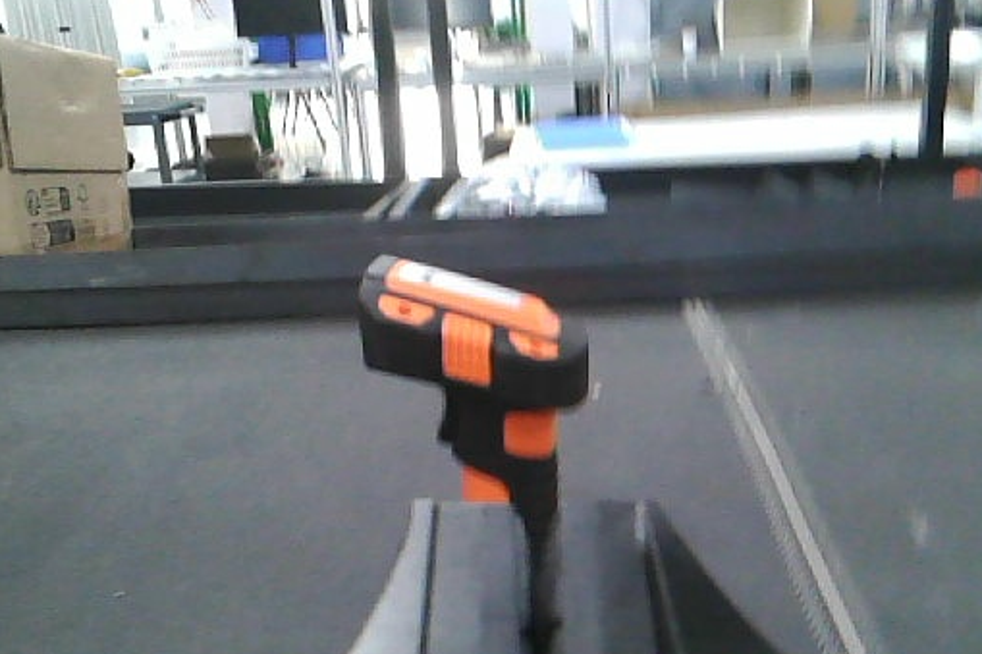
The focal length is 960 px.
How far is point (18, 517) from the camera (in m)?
0.60
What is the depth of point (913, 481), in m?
0.60
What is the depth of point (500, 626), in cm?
9.0
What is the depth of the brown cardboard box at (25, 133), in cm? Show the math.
Real size ≈ 21.5 cm
Edge pixels: (25, 43), (25, 251)
Size in the image = 251 - 43 = 208 px
Depth = focal length × real size / size in the image = 960 × 21.5 / 208 = 99.2 cm
